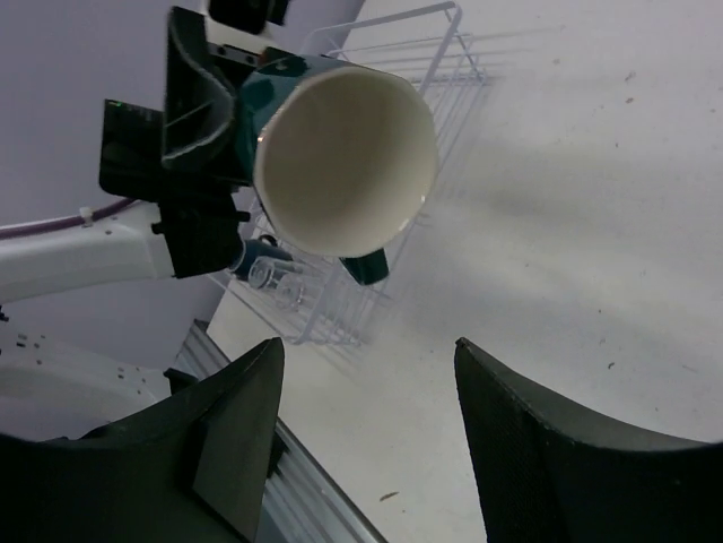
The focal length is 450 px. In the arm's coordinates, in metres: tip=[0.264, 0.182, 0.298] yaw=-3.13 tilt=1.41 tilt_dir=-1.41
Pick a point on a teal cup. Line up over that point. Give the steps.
Teal cup: at (337, 144)
Where the gripper would land: (618, 427)
Gap right in the picture ≈ -0.023 m
Gap up in the picture ≈ 0.100 m
Picture right, in the arm's axes = (cos(yaw), sin(yaw)) = (cos(-3.13), sin(-3.13)) = (-1.000, -0.012)
Picture up, in the arm's axes = (-sin(yaw), cos(yaw)) = (0.012, -1.000)
Move = gap right × picture right + gap up × picture up = -0.023 × (-1.000, -0.012) + 0.100 × (0.012, -1.000) = (0.024, -0.100) m
Goal = tip + move = (0.264, 0.182) + (0.024, -0.100) = (0.288, 0.082) m
Distance to move = √(0.024² + (-0.100)²) = 0.103 m
Lined up before the move (within 0.02 m)? 0.103 ≥ 0.02, so no
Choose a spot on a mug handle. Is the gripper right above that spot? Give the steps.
Mug handle: at (369, 268)
Where the gripper would land: (618, 427)
Gap right in the picture ≈ -0.045 m
Gap up in the picture ≈ 0.062 m
Picture right, in the arm's axes = (cos(yaw), sin(yaw)) = (cos(-3.13), sin(-3.13)) = (-1.000, -0.012)
Picture up, in the arm's axes = (-sin(yaw), cos(yaw)) = (0.012, -1.000)
Move = gap right × picture right + gap up × picture up = -0.045 × (-1.000, -0.012) + 0.062 × (0.012, -1.000) = (0.046, -0.061) m
Goal = tip + move = (0.264, 0.182) + (0.046, -0.061) = (0.310, 0.121) m
Distance to move = √(0.046² + (-0.061)²) = 0.076 m
Lined up (within 0.02 m)? 0.076 ≥ 0.02, so no
